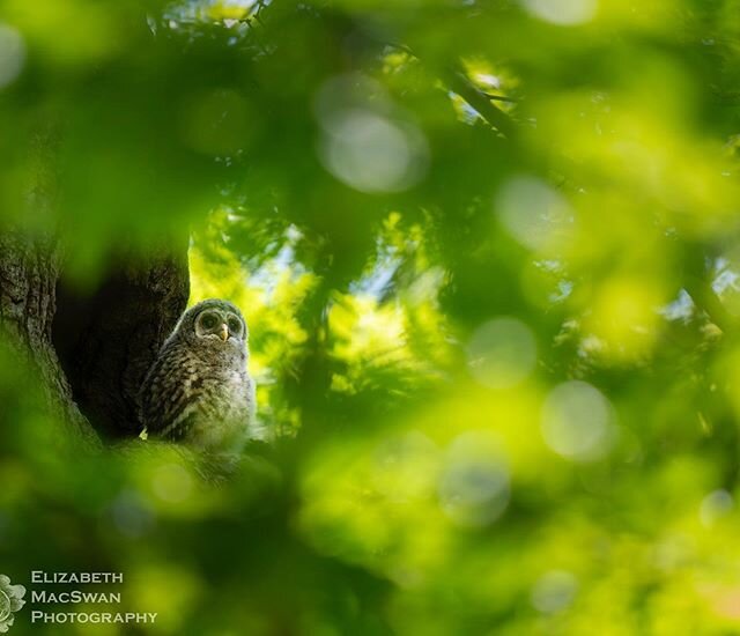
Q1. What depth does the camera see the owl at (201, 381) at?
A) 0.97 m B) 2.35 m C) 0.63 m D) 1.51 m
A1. B)

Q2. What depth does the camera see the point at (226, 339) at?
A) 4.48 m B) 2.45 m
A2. B)

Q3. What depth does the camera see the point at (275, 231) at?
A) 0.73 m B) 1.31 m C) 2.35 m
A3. B)

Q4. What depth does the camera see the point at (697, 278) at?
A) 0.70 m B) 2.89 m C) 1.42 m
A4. C)

